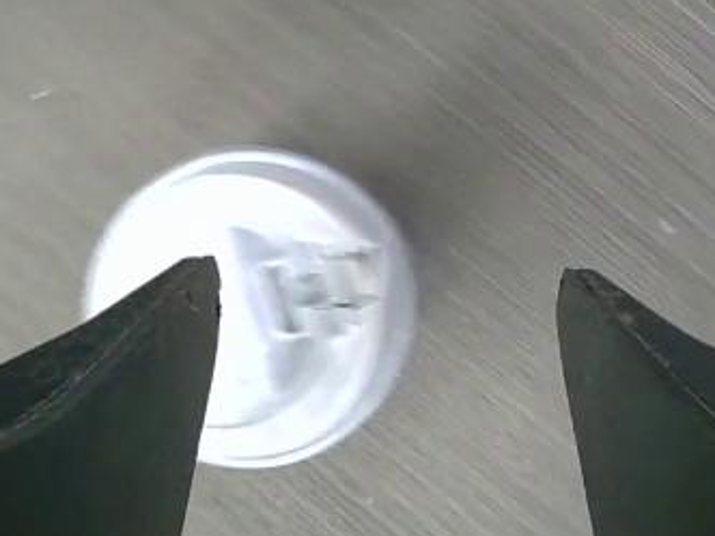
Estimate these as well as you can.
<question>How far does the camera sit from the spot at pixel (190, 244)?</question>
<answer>About 9.2 in.</answer>
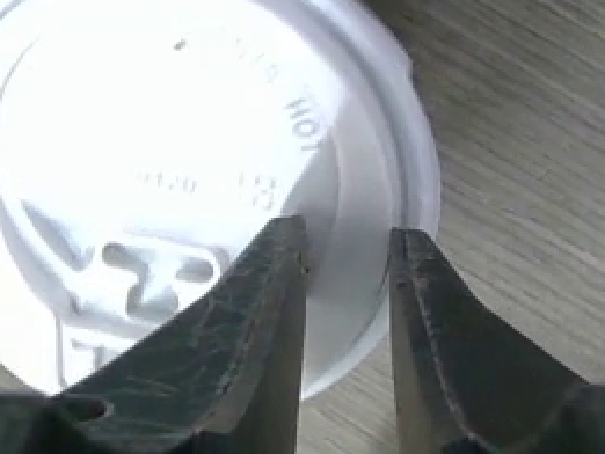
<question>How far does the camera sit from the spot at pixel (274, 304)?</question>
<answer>About 4.3 in.</answer>
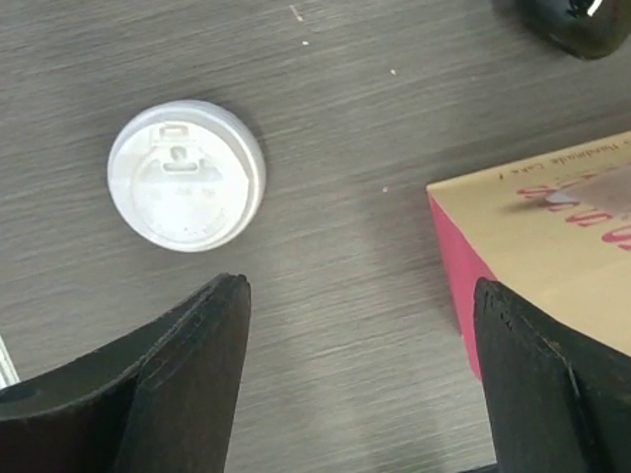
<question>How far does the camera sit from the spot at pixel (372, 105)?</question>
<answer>About 13.6 in.</answer>
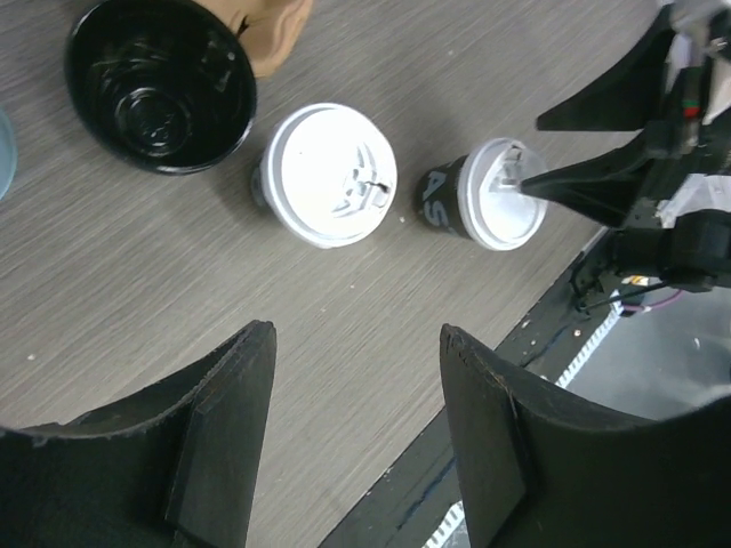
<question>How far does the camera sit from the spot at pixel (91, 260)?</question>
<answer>About 11.9 in.</answer>
